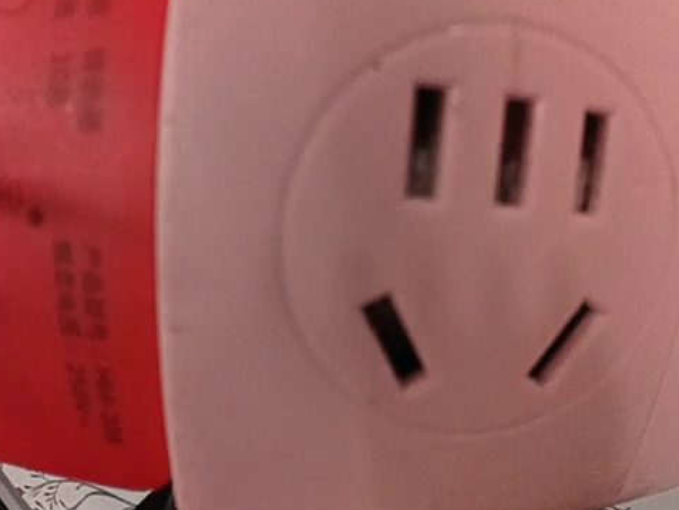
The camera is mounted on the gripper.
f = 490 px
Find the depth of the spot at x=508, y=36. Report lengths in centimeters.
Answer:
3.3 centimeters.
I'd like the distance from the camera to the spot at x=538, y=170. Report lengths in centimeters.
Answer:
3.6 centimeters.
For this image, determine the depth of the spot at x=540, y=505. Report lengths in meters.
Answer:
0.044 meters.
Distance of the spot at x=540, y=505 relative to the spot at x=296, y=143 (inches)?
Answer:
1.7 inches.
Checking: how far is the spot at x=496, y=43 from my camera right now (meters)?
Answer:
0.033 meters.
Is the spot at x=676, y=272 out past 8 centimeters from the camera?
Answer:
Nope.
